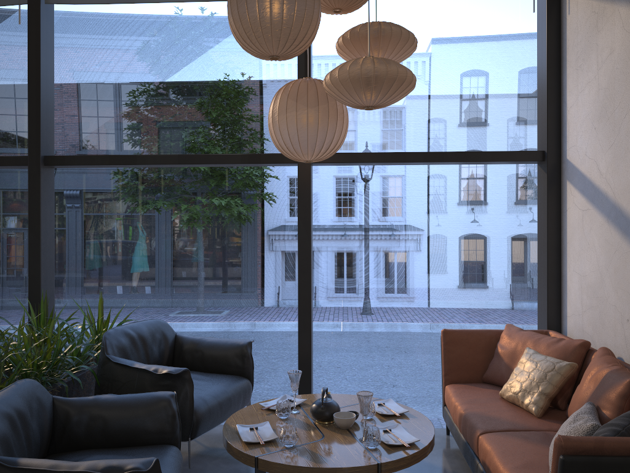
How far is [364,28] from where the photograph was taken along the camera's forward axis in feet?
9.64

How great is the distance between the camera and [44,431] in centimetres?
259

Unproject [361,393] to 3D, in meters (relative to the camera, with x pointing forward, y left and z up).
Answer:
(2.66, -0.23, -0.76)

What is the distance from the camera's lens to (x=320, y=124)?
296 centimetres

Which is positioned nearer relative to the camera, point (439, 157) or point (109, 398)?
point (109, 398)

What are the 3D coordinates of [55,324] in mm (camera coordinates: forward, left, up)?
(4361, 2073, -701)

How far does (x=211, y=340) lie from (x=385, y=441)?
70.4 inches

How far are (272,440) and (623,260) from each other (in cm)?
216

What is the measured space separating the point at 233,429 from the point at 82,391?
4.15 feet

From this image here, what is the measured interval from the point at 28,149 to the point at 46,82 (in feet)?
1.78

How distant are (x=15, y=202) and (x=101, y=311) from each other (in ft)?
4.14

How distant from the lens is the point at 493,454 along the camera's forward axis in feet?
8.54

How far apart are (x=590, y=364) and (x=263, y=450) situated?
1753 mm

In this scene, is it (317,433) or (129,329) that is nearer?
(317,433)

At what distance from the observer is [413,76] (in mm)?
2636

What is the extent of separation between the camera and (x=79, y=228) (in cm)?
435

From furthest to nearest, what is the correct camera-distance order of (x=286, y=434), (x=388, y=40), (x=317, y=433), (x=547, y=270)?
(x=547, y=270), (x=388, y=40), (x=317, y=433), (x=286, y=434)

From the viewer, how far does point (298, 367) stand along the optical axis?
4.06 meters

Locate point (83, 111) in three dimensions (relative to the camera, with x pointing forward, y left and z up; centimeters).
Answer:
(435, 185, 99)

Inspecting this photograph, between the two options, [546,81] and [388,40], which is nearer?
[388,40]

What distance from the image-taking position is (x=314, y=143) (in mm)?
2996

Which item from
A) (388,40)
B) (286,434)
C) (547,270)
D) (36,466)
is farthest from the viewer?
(547,270)

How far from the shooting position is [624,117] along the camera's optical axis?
10.1 ft
